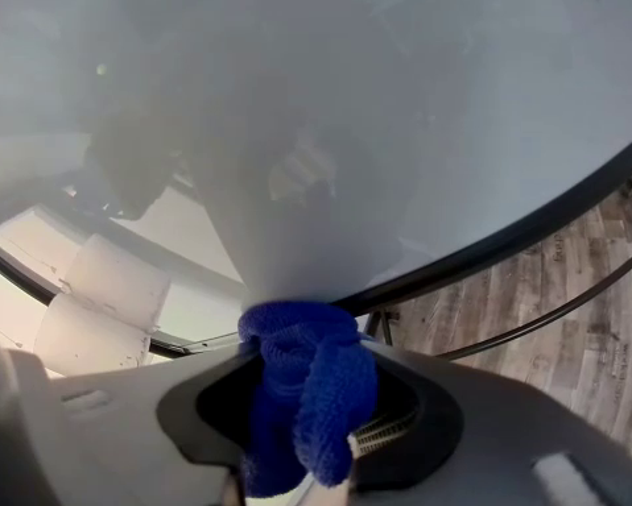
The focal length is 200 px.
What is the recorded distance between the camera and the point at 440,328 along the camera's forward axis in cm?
75.2

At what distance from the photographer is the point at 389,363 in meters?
0.077

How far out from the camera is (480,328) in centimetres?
63.1

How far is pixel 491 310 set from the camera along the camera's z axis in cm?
63.0

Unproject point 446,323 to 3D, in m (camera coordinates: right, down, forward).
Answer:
(0.551, 0.304, 0.743)

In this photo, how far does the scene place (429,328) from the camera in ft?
2.574

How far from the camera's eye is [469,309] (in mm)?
700

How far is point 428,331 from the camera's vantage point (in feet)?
2.569

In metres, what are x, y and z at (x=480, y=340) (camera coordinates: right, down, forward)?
(0.629, 0.344, 0.612)

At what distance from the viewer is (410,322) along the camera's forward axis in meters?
0.860

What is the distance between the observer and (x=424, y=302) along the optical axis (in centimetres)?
86.3

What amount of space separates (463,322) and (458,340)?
78 millimetres

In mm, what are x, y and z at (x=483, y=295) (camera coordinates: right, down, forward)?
(684, 185, 677)
